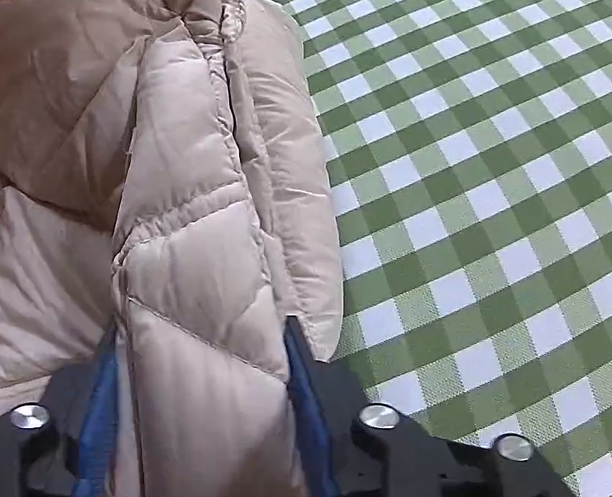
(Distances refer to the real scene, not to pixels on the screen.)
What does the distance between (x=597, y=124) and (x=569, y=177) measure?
3.2 cm

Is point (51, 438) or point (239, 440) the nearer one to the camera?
point (51, 438)

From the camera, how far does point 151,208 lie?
11.3cm

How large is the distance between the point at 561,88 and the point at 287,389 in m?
0.171

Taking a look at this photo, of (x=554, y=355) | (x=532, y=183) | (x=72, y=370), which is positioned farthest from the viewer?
(x=532, y=183)

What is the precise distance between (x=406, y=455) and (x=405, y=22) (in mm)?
211

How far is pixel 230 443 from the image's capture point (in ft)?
0.315

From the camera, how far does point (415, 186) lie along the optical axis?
0.580ft

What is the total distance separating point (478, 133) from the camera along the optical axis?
0.586 feet

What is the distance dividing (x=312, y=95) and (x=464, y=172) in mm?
84

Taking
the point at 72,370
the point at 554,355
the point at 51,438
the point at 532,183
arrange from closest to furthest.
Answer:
1. the point at 51,438
2. the point at 72,370
3. the point at 554,355
4. the point at 532,183

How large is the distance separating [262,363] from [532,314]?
0.314 feet

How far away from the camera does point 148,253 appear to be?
10.7cm

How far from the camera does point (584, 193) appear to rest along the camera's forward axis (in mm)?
154

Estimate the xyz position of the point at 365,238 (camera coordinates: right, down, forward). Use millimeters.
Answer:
(22, -3, 173)

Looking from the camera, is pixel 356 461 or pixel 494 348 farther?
pixel 494 348

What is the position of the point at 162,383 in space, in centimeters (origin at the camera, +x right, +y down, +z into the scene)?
(-3.1, 3.0, 9.7)

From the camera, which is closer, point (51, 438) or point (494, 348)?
point (51, 438)

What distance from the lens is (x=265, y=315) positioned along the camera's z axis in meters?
0.109

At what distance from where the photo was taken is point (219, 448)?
0.095 metres

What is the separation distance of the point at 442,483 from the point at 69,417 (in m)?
0.068

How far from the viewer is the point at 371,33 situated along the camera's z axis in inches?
8.68

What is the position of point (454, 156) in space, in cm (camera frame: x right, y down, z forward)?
(6.0, -3.5, 17.7)
